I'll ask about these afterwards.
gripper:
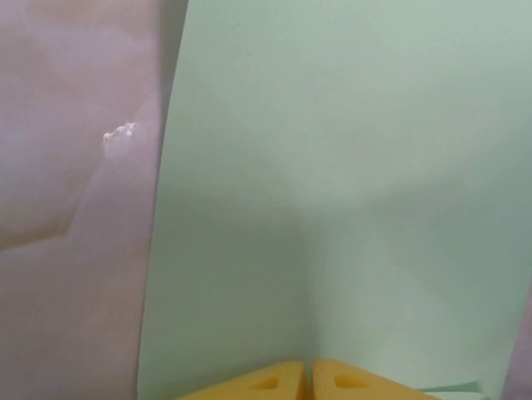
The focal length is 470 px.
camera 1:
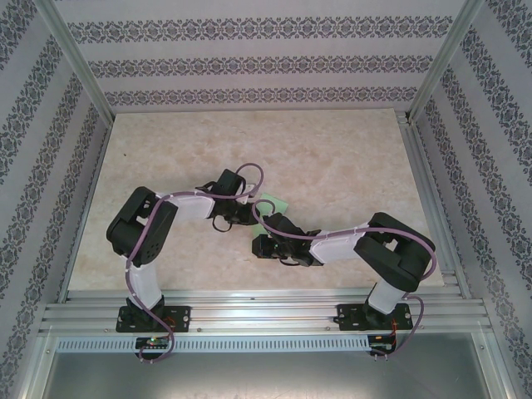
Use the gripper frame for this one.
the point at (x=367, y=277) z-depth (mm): 101
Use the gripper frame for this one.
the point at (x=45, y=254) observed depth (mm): 71
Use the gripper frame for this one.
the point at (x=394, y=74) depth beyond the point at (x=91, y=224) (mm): 26
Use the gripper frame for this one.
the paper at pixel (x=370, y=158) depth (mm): 98
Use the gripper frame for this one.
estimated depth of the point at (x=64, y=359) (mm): 73
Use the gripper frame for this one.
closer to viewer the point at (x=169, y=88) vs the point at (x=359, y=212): point at (x=169, y=88)
